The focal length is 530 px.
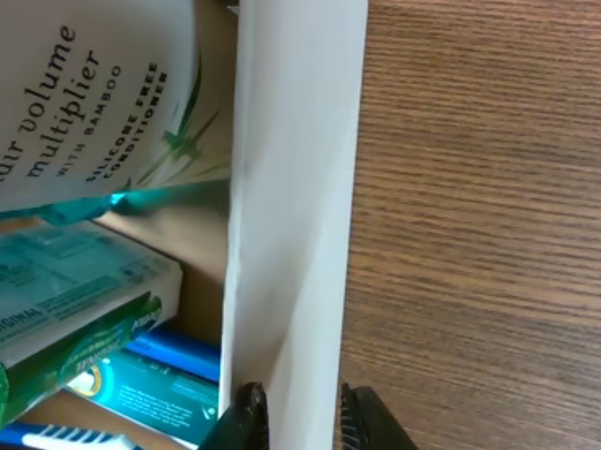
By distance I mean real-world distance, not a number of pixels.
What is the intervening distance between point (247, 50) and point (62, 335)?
0.097 meters

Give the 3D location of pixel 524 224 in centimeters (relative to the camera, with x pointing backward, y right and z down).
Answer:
(-16.6, 7.2, 0.0)

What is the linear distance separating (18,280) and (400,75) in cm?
13.2

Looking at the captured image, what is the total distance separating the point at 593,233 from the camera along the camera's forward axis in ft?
0.528

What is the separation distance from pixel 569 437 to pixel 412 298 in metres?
0.069

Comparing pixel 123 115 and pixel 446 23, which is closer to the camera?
pixel 123 115

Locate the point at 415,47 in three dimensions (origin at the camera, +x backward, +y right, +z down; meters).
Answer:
(-0.168, 0.037, -0.058)

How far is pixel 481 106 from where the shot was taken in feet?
0.541

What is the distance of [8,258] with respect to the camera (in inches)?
6.28

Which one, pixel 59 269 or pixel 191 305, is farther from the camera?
pixel 191 305

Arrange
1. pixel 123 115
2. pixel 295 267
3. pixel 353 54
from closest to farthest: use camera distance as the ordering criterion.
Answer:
1. pixel 123 115
2. pixel 295 267
3. pixel 353 54

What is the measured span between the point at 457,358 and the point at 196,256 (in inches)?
3.92

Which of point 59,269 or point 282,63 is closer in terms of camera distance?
point 282,63

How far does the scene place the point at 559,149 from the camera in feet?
0.526

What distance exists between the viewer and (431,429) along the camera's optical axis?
0.185 m

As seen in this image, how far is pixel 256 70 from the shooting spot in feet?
0.278

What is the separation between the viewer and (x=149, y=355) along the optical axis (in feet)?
0.646

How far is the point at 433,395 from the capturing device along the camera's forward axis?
184mm

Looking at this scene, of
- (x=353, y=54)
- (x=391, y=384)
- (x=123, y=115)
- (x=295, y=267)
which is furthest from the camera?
(x=391, y=384)

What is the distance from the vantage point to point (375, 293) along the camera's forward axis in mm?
184

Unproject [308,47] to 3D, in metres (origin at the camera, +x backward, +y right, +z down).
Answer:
(-0.110, 0.002, -0.037)

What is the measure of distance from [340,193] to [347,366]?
69 mm

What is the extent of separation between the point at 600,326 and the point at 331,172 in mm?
101
